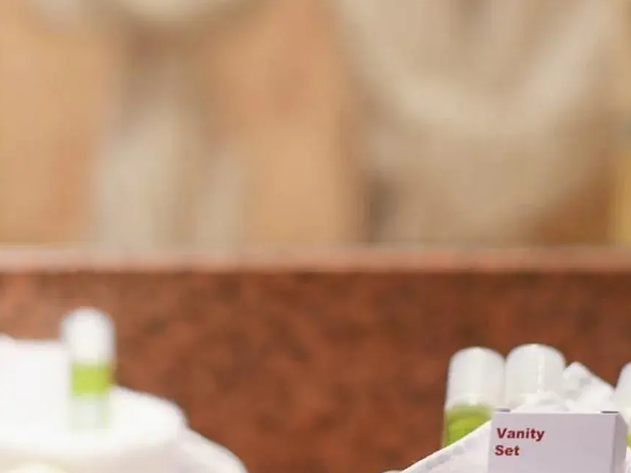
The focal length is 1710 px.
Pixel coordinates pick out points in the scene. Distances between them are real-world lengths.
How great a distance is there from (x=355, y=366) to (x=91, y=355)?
24 centimetres

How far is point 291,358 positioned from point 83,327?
201 mm

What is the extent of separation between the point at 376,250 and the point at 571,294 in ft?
0.52

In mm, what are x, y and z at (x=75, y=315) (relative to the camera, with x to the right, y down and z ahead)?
(-171, 56, 1216)

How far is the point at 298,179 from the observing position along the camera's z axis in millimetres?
1313

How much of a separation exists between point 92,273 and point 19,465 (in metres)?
0.19

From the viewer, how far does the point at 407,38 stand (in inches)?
52.6

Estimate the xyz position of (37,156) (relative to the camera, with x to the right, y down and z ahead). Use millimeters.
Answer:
(-206, -59, 1264)

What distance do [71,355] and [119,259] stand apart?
0.13 metres

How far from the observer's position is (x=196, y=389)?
1.29 meters

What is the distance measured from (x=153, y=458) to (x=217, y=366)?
149 millimetres

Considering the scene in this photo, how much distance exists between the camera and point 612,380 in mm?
1263

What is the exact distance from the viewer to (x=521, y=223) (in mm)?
1359

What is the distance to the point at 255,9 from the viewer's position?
1311 mm

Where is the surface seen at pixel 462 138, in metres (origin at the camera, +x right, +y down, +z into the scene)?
(0.11, -0.08, 1.35)

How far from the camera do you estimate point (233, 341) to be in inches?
51.0

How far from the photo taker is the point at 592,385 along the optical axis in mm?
868

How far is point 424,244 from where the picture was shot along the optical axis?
4.39 ft
